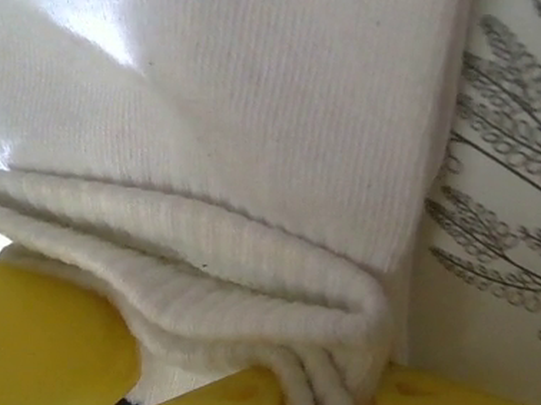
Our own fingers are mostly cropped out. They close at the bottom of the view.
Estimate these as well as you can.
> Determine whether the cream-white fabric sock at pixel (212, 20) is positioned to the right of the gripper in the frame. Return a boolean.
false
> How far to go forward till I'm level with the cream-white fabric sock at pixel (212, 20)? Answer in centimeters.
Around 0.7 centimeters to go.
